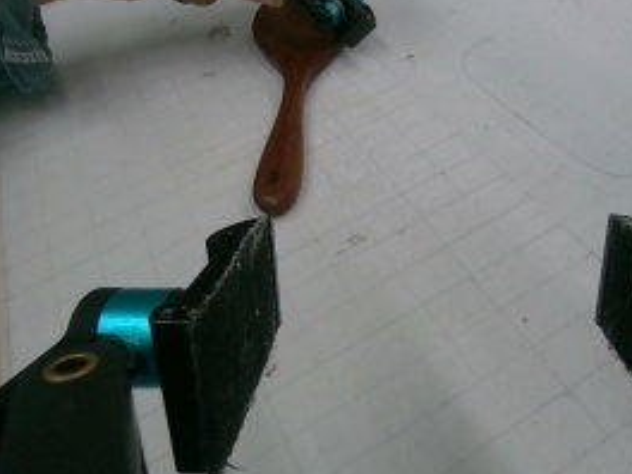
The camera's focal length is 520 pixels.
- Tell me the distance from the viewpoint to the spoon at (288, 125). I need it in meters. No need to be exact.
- Around 0.29 m.
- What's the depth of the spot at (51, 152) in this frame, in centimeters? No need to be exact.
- It's roughly 35 cm from the lens.
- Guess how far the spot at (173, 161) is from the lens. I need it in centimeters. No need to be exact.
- Looks like 31 cm.
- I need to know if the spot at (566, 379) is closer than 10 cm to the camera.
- Nope
